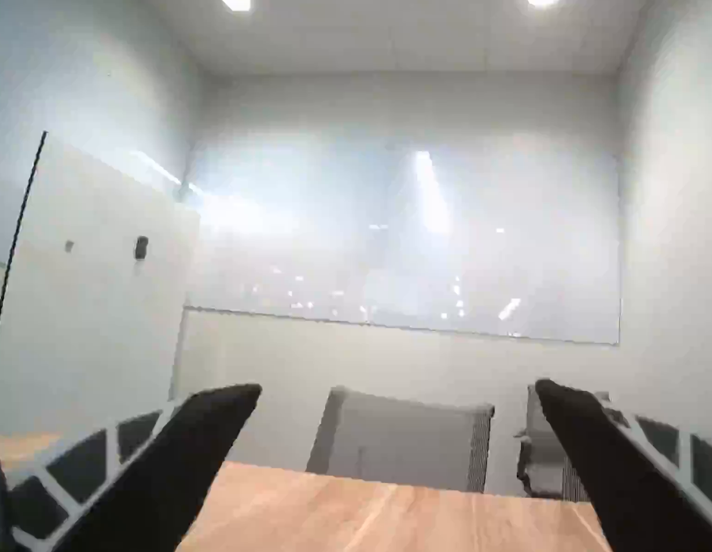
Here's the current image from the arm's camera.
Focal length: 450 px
**Question:** Could you check if the surface at column 223, row 74 is closer to the camera than 6 meters?
**Answer:** yes

**Question:** Could you check if the surface at column 44, row 255 is closer to the camera than 2.9 meters?
**Answer:** yes

**Question:** Could you check if the surface at column 472, row 372 is closer to the camera than 3 meters?
**Answer:** yes

**Question:** Could you check if the surface at column 425, row 84 is closer to the camera than 1 meter?
**Answer:** no

**Question:** Could you check if the surface at column 552, row 293 is closer to the camera than 6 meters?
**Answer:** yes

**Question:** Could you check if the surface at column 36, row 294 is closer to the camera than 3 meters?
**Answer:** yes

**Question:** What's the depth of the surface at column 685, row 30 in this frame in m?
**Answer:** ~1.69 meters

**Question:** distance the surface at column 552, row 293 and the surface at column 44, row 255
Measure in m.
**Answer:** ~2.68 meters

